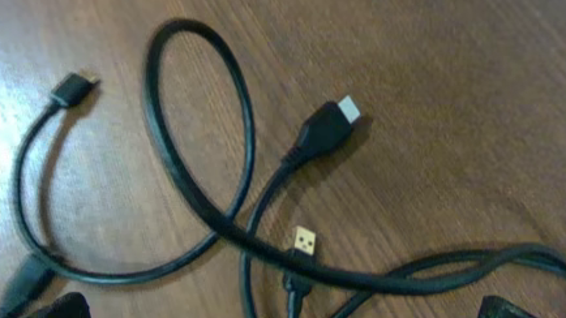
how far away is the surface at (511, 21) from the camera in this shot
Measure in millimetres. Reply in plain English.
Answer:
About 263 mm.
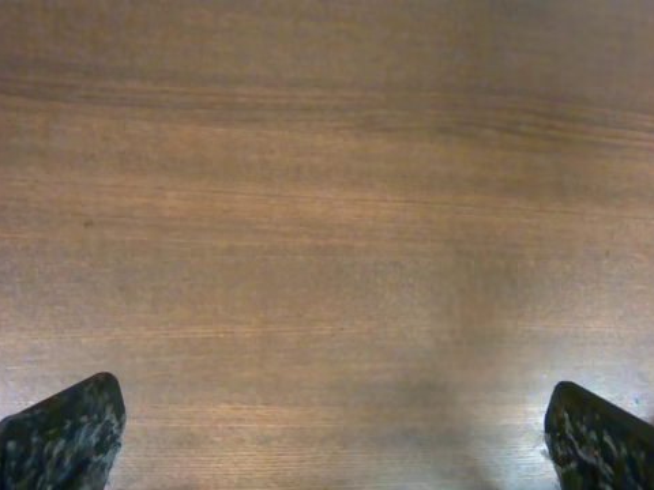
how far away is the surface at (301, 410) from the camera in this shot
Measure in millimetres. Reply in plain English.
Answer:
About 336 mm.
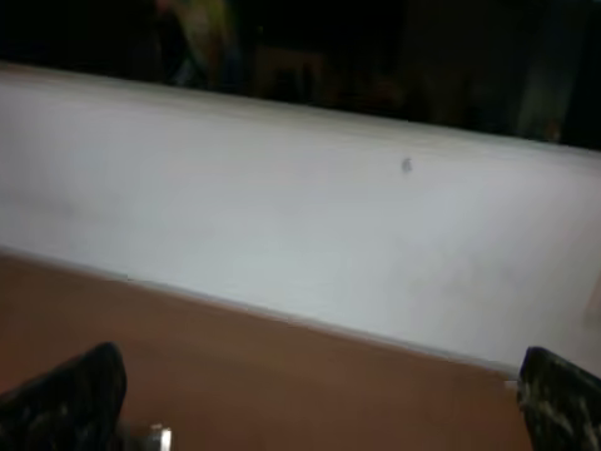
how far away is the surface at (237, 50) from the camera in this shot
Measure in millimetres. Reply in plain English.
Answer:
About 698 mm.
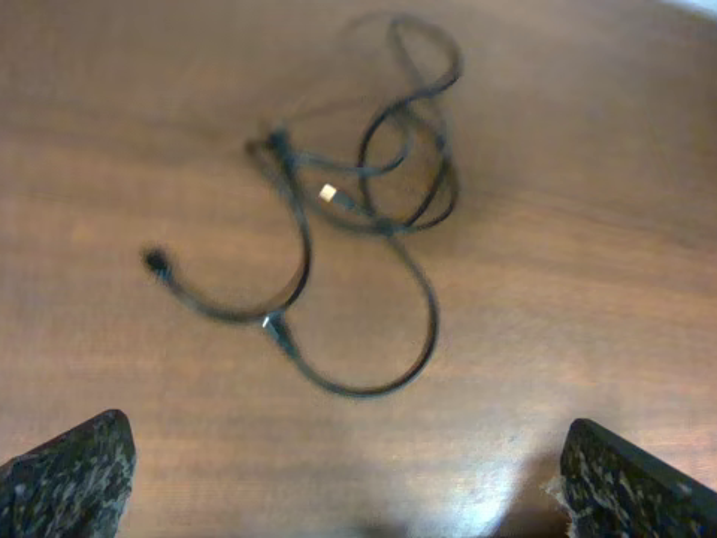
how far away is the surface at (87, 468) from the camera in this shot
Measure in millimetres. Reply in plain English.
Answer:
About 77 mm.
